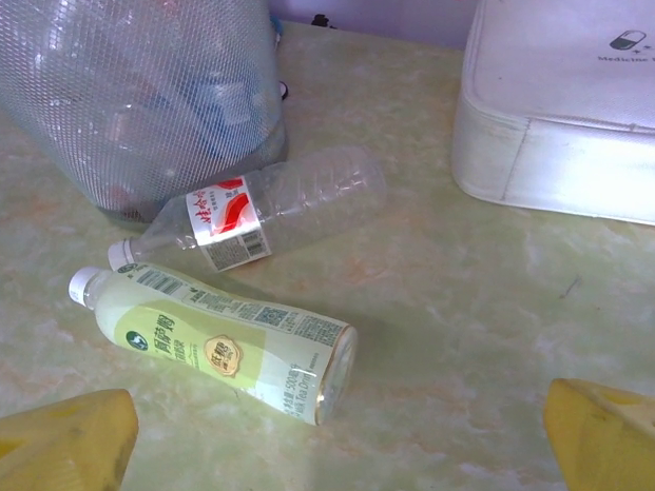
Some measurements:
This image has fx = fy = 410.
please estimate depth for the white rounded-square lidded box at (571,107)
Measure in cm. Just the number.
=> 30.0
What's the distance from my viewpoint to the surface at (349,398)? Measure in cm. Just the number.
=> 28.2
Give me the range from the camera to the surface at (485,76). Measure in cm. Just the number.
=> 32.9
